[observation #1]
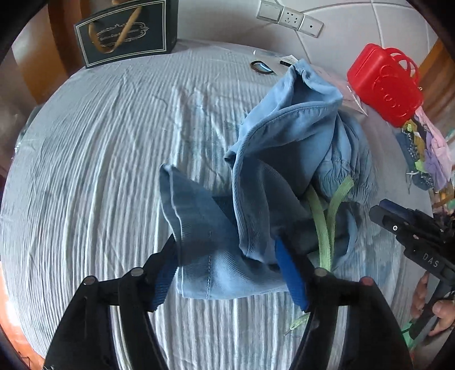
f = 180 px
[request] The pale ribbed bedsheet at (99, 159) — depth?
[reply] 21.1 cm
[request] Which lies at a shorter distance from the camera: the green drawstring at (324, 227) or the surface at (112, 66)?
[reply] The green drawstring at (324, 227)
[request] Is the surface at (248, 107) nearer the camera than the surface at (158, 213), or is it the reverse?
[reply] The surface at (158, 213)
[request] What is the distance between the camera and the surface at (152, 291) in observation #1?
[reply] 6.8 cm
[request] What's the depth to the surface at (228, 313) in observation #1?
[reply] 16.2 cm
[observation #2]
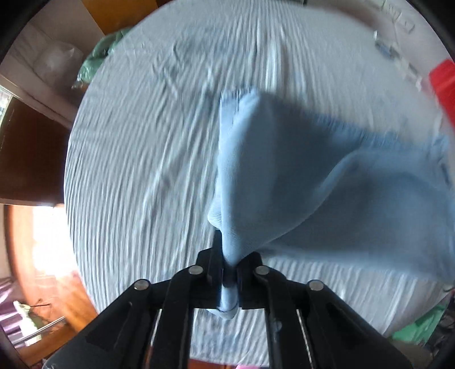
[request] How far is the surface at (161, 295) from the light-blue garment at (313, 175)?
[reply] 16.9 cm
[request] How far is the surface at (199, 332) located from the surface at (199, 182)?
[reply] 19.9 cm
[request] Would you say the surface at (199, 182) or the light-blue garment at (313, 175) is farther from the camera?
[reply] The surface at (199, 182)
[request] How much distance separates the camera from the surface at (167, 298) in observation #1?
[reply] 16.1 cm
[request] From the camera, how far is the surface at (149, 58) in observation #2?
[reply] 24.3 cm
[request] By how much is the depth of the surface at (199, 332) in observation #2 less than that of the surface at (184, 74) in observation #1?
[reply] 12.8 cm
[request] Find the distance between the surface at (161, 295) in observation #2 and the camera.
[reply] 6.4 cm
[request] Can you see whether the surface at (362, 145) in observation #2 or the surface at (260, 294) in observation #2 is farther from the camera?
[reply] The surface at (362, 145) in observation #2
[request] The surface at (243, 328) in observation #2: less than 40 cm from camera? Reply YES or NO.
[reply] YES
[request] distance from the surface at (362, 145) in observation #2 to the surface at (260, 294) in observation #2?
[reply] 21.0 cm
